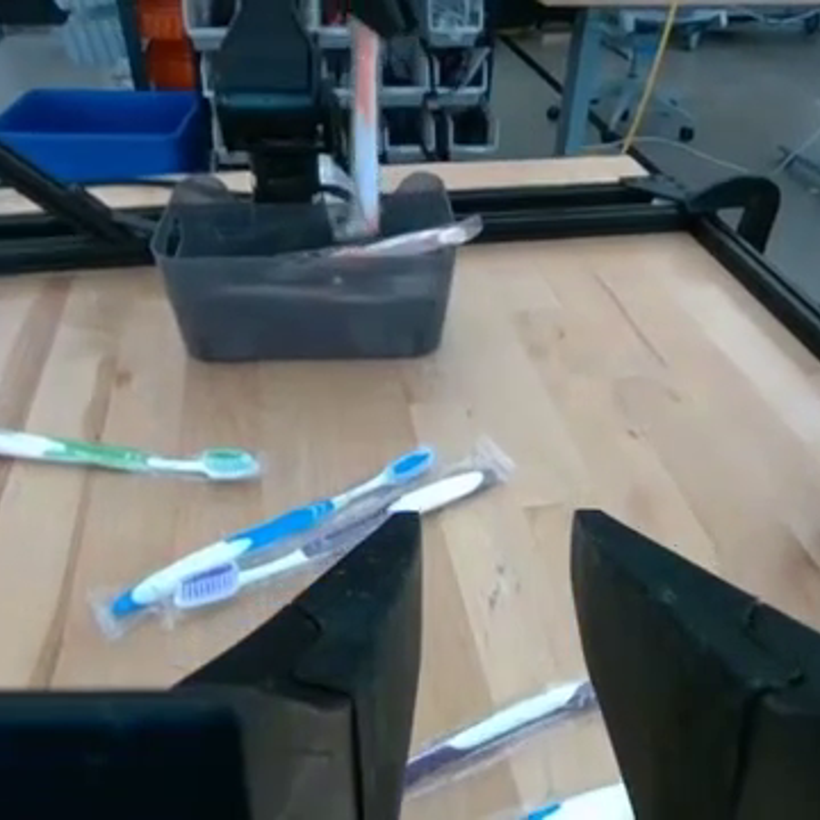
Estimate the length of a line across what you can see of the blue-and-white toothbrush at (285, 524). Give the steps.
True size: about 19.0 cm
Opposite edges: (108, 611), (434, 452)
Size in the image = sqrt((434 - 108)^2 + (611 - 452)^2) = 363 px
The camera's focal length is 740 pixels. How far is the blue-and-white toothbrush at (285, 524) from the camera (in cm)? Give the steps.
Depth = focal length * true size / size in the image = 740 * 19.0 / 363 = 38.7 cm
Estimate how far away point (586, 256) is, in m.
0.64
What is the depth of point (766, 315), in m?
0.57
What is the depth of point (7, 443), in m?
0.43
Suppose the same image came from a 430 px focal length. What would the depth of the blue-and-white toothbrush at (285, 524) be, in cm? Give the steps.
Depth = focal length * true size / size in the image = 430 * 19.0 / 363 = 22.5 cm
